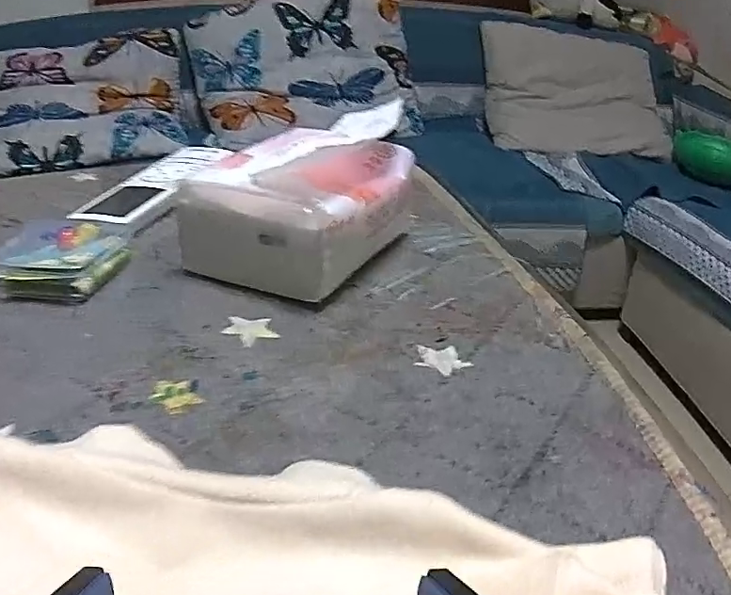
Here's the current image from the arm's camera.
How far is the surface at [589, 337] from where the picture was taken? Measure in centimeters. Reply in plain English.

The camera sees the surface at [589, 337] at a depth of 33.6 centimeters.

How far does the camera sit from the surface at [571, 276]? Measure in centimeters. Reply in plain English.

The surface at [571, 276] sits 164.5 centimeters from the camera.

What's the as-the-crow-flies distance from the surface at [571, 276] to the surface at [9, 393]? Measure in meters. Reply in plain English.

Going straight from the surface at [571, 276] to the surface at [9, 393] covers 1.530 meters.

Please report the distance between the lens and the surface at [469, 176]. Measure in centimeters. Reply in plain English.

Relative to the camera, the surface at [469, 176] sits at a depth of 168.2 centimeters.

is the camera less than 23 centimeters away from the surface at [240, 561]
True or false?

true

